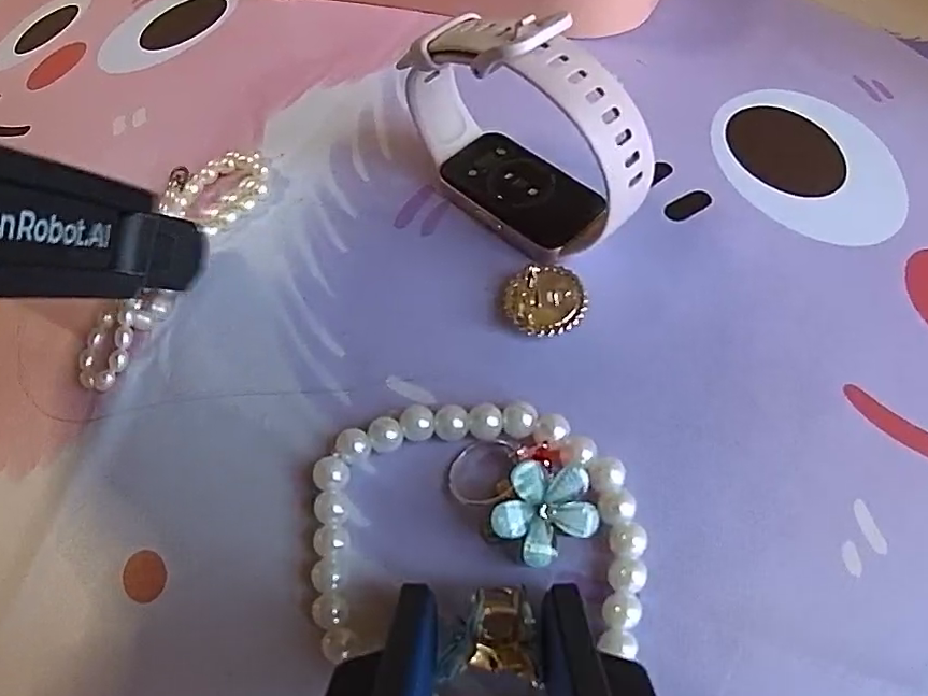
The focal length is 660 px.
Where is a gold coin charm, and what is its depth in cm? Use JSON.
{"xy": [541, 300], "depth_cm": 15.2}
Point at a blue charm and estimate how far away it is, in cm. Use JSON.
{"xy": [547, 505], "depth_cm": 13.5}
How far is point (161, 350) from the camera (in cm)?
16.0
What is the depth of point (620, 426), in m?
0.14
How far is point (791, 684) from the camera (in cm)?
12.2
